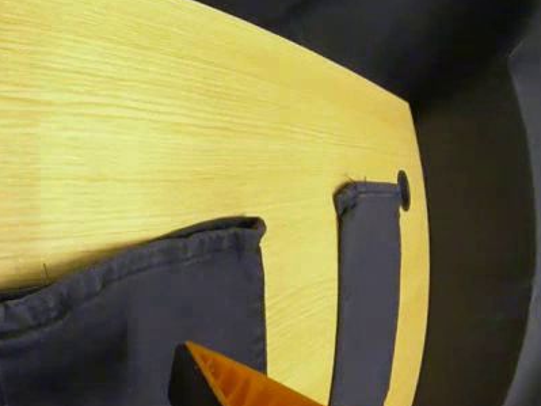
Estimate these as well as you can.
what depth is the spot at pixel (176, 131) at
About 23 cm.

what depth is the spot at pixel (149, 374) at
About 19 cm.

what depth is the spot at pixel (152, 340) at
About 20 cm.

what depth is the spot at pixel (308, 122) at
About 36 cm.

what depth is the spot at pixel (248, 215) at
About 28 cm.

